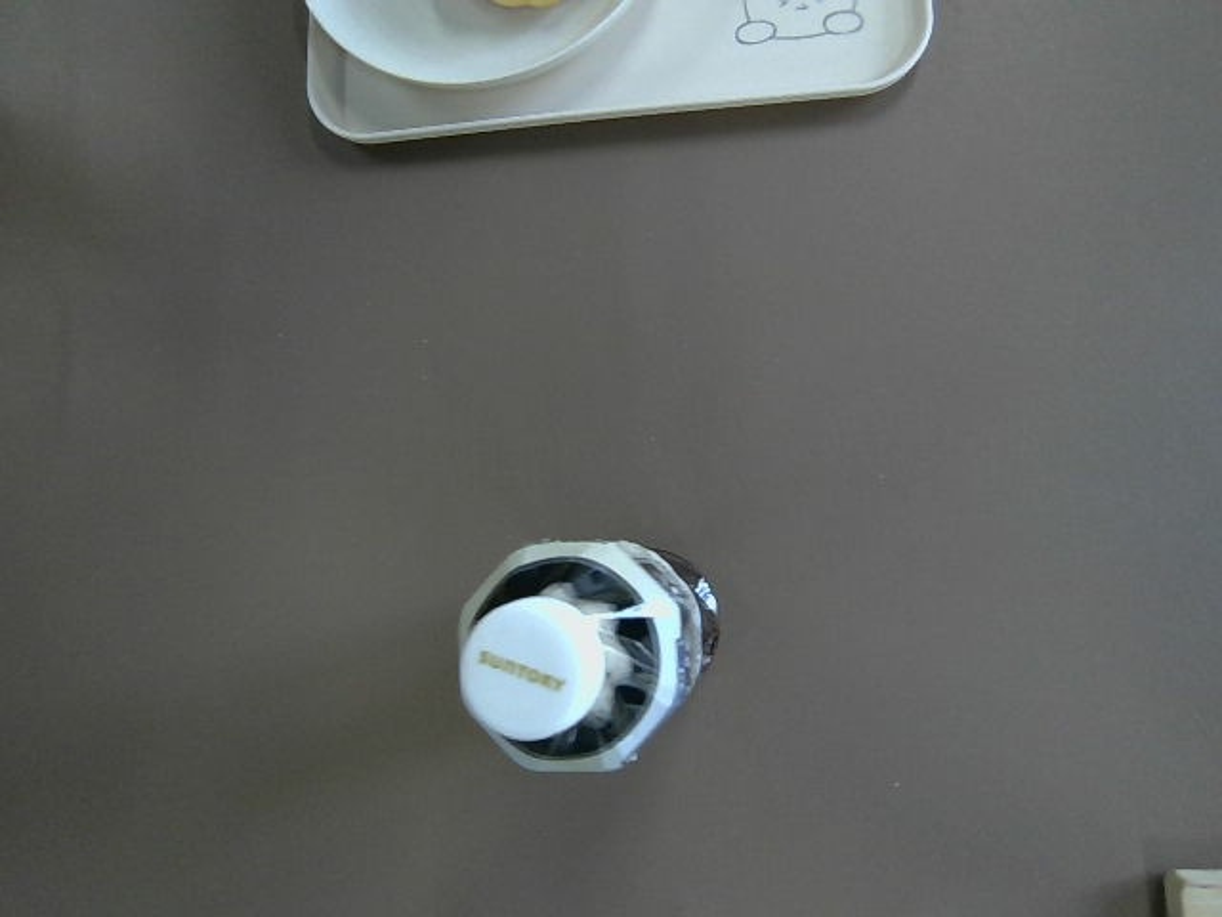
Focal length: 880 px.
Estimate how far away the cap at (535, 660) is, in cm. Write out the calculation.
Physical span ~ 3.2 cm
Endpoints: (500, 731), (565, 602)
Span in the image = sqrt((565 - 500)**2 + (731 - 602)**2) = 144 px
Distance from the camera = focal length * physical span / span in the image = 880 * 3.2 / 144 = 19.6 cm
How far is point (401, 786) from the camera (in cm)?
40.5
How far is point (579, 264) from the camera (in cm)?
42.5
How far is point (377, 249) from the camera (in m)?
0.44
